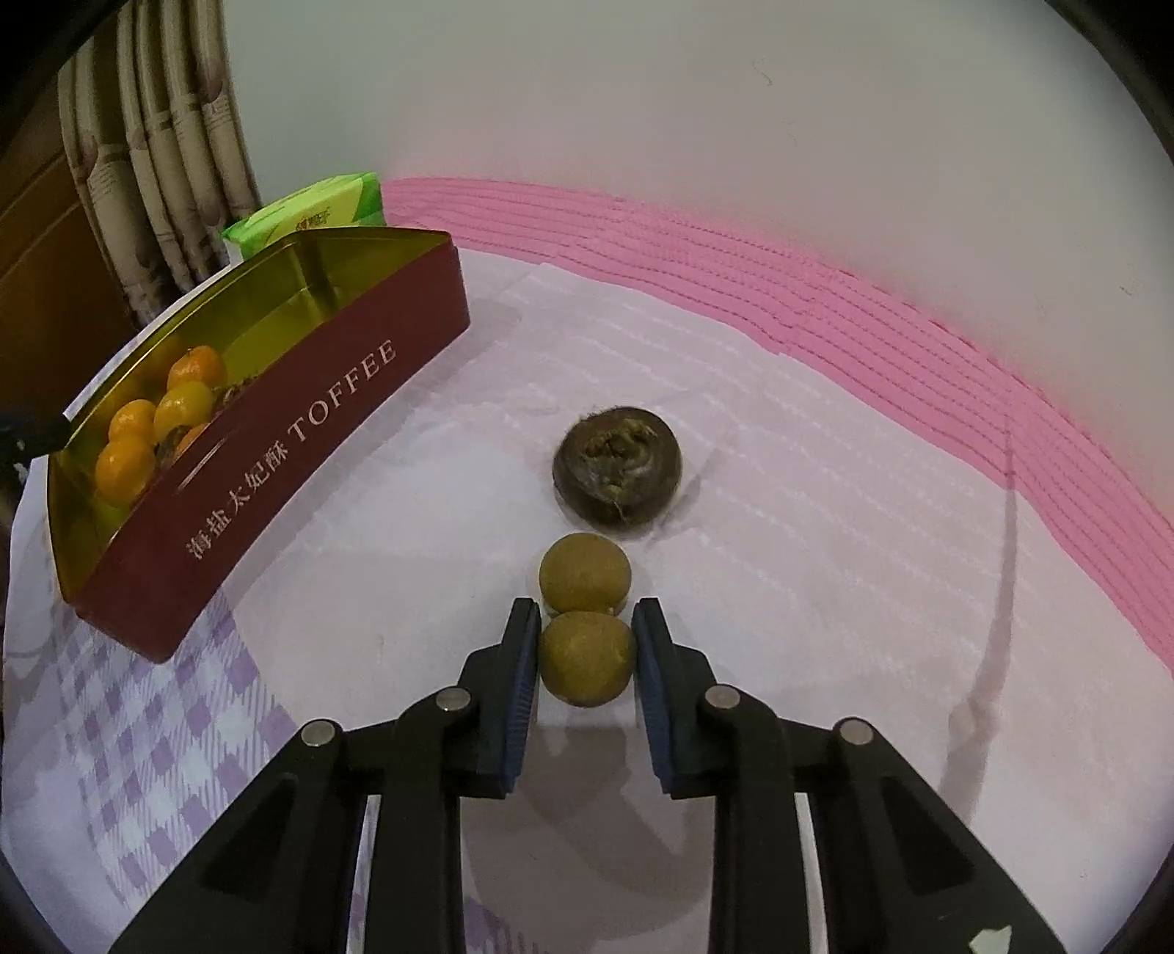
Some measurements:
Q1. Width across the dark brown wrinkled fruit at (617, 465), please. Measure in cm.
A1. 4.0 cm

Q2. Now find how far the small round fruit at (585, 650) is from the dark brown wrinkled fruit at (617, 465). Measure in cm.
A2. 5.7 cm

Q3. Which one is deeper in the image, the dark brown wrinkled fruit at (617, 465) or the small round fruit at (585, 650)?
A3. The dark brown wrinkled fruit

